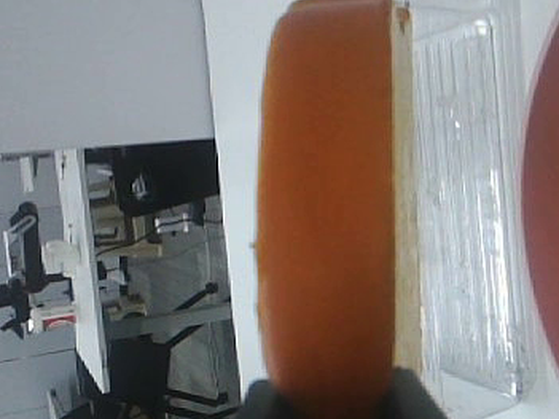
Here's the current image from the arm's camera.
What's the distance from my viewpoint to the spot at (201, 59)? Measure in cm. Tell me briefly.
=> The camera is 78.0 centimetres from the spot at (201, 59).
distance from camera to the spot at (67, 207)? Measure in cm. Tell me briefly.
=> Roughly 233.3 centimetres from the viewpoint.
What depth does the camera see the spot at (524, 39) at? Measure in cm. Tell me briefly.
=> Looks like 32.6 centimetres.
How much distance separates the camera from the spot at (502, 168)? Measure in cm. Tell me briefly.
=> 34.4 centimetres or so.
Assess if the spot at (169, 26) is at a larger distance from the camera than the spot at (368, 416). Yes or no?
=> Yes.
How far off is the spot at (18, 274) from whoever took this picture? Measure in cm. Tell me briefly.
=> Roughly 241.7 centimetres from the viewpoint.
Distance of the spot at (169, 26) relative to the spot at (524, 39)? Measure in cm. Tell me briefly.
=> roughly 49.8 centimetres
